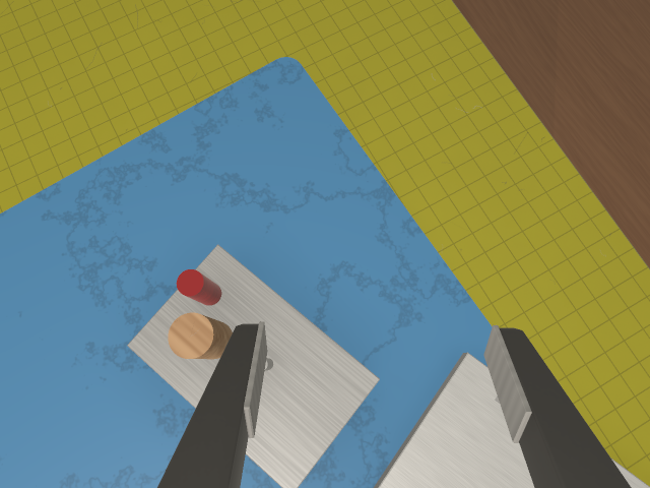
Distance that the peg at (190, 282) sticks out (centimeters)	4
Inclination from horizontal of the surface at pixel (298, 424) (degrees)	0
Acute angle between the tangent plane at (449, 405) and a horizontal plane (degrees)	0
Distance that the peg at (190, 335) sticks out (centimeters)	4
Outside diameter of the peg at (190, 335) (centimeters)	2
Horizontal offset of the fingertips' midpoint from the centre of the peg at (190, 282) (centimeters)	8
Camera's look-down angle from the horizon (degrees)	76
